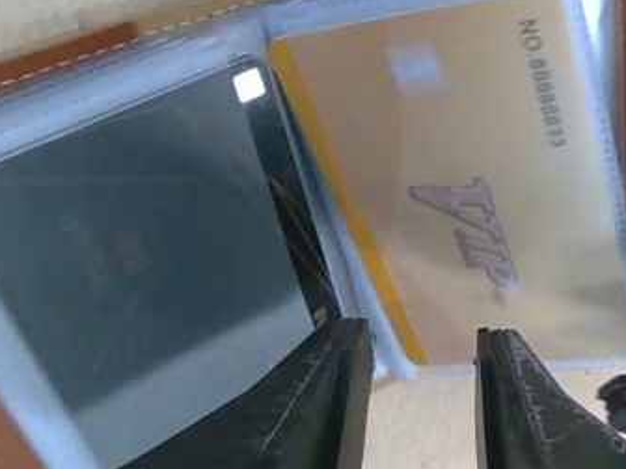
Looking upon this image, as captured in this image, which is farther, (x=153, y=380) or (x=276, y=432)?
(x=153, y=380)

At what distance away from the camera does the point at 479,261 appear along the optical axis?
0.503 feet

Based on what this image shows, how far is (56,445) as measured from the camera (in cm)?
15.7

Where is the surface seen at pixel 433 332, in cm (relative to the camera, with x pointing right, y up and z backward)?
(2.6, -2.1, -16.9)

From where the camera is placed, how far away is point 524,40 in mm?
122

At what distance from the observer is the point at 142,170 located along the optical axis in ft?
0.464

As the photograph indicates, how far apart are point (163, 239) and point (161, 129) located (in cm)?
2.0

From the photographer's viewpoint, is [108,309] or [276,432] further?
[108,309]

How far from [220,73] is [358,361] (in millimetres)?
55

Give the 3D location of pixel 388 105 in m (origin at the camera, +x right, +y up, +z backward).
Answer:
(0.013, 0.023, -0.140)

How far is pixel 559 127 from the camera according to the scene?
0.129m

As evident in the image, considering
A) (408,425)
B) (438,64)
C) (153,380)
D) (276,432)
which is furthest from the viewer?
(408,425)

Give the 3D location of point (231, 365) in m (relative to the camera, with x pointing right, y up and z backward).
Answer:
(-0.015, -0.026, -0.164)

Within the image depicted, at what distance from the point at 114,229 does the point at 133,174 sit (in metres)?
0.010

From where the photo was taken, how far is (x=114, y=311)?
14.9 centimetres

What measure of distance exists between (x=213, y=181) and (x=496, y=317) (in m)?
0.062

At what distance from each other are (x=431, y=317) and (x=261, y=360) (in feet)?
0.116

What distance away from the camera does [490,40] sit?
0.124 metres

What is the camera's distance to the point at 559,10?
11.7cm

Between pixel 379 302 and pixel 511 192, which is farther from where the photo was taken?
pixel 379 302

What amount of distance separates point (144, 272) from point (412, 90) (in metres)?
0.057

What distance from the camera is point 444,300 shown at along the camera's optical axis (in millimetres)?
162

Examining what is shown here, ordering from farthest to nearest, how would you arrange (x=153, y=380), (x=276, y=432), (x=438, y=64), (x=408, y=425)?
(x=408, y=425) > (x=153, y=380) > (x=438, y=64) > (x=276, y=432)
